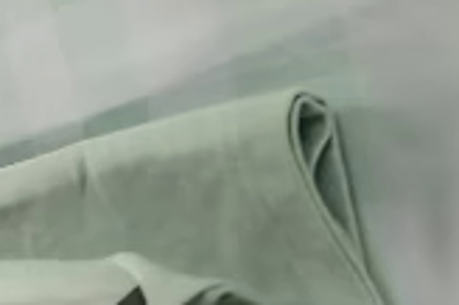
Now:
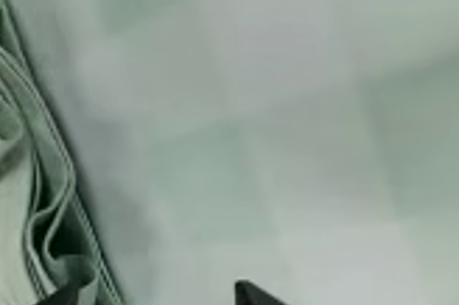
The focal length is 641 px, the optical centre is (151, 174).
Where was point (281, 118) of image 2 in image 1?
out of view
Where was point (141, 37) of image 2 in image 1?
out of view
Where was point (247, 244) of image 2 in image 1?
out of view
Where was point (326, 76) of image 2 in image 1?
out of view
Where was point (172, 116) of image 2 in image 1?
out of view
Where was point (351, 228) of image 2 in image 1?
out of view
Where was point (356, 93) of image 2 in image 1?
out of view
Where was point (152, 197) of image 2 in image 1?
out of view
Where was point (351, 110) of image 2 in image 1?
out of view
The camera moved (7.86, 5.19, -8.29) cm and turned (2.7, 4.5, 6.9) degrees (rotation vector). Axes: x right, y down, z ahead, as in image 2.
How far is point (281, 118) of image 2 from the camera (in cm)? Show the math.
Match in image 1: out of view, so can't triangulate
Estimated depth ≈ 20.2 cm
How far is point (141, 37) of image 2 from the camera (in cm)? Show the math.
Match in image 1: out of view, so can't triangulate
Estimated depth ≈ 22.8 cm
